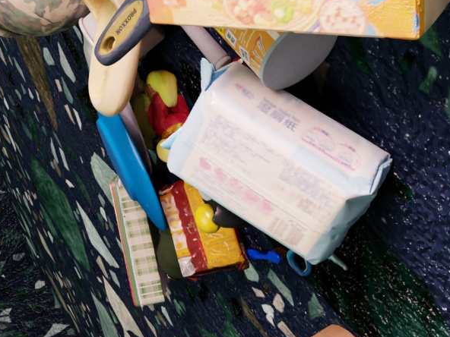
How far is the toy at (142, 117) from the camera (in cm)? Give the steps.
Edges: (135, 82), (153, 150)
Real span ≈ 9.8 cm
Apparent span = √((153 - 135)² + (150 - 82)²) = 70 px
Focal length ≈ 700 px
Depth = focal length × real span / apparent span = 700 × 9.8 / 70 = 98.0 cm
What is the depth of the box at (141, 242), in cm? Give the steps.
Edges: (117, 177), (144, 306)
Real span ≈ 20.8 cm
Apparent span = √((144 - 117)² + (306 - 177)²) = 132 px
Depth = focal length × real span / apparent span = 700 × 20.8 / 132 = 110.3 cm
